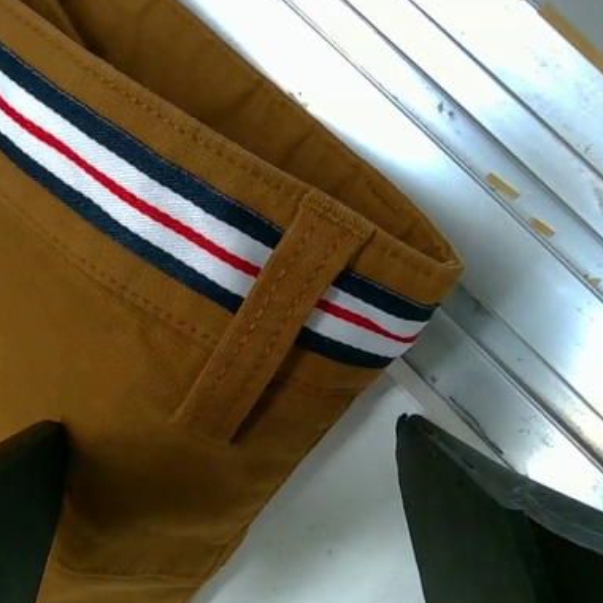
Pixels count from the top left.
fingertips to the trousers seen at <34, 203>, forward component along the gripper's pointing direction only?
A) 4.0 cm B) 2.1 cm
A)
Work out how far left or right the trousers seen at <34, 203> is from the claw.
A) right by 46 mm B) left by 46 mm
B)
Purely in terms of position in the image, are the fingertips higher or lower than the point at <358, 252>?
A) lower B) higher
A)
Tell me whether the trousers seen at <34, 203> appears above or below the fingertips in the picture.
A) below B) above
B)
